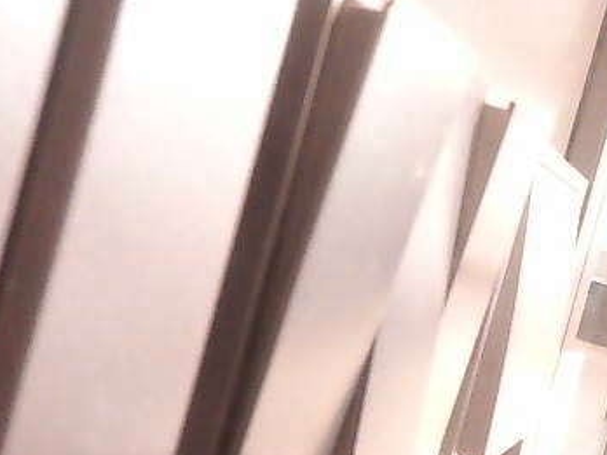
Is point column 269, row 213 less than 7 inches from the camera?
Yes
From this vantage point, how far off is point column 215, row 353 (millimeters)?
I'd say 104 millimeters.
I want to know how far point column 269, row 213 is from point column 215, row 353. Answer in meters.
Around 0.019 meters, point to point.
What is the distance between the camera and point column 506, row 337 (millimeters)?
199 millimeters or so.
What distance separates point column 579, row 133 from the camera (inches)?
It's roughly 11.2 inches from the lens.
